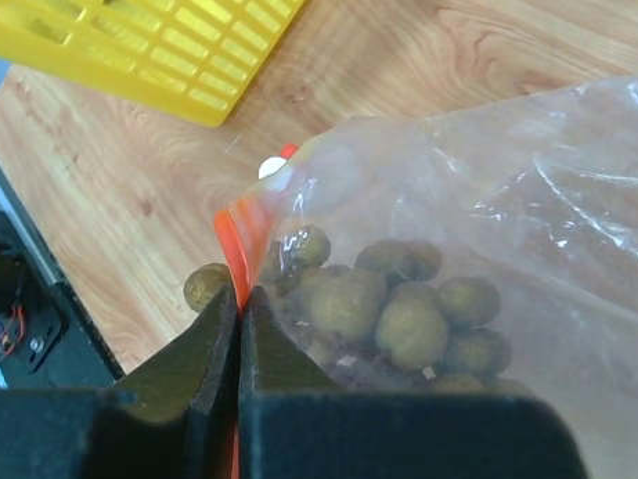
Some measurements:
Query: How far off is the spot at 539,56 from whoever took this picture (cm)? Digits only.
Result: 33.4
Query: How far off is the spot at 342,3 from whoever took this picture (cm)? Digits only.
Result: 41.0
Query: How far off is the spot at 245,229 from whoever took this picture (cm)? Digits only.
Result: 13.4
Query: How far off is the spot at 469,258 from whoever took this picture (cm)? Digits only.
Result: 31.5
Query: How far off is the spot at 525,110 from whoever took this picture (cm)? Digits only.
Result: 33.1
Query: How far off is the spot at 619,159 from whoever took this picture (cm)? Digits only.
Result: 29.9
